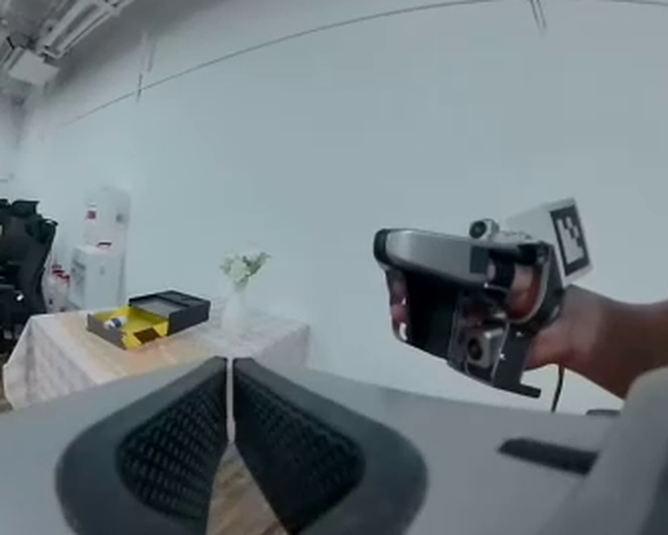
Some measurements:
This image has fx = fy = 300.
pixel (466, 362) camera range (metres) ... 0.264
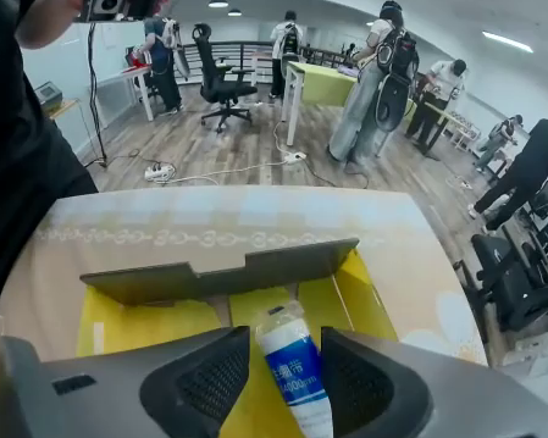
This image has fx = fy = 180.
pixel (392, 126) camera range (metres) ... 1.356
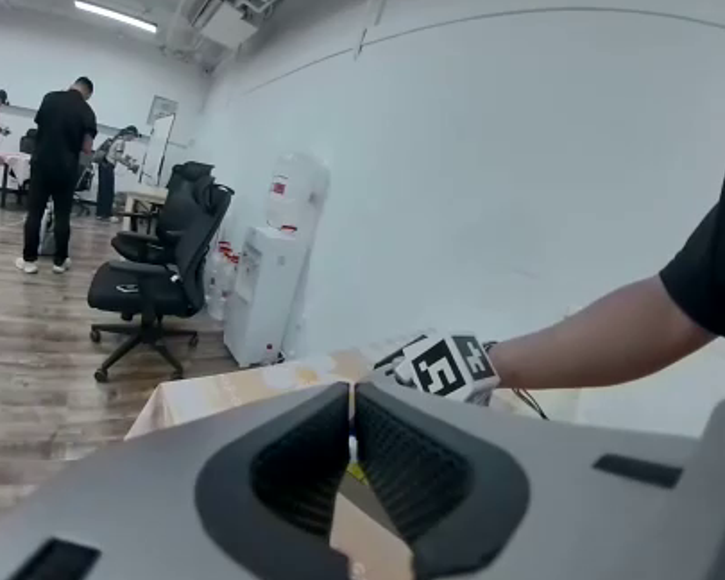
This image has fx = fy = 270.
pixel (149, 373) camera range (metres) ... 1.193
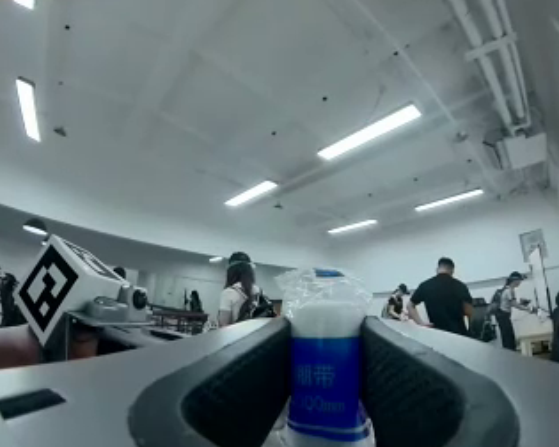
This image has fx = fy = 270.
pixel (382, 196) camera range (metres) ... 5.235
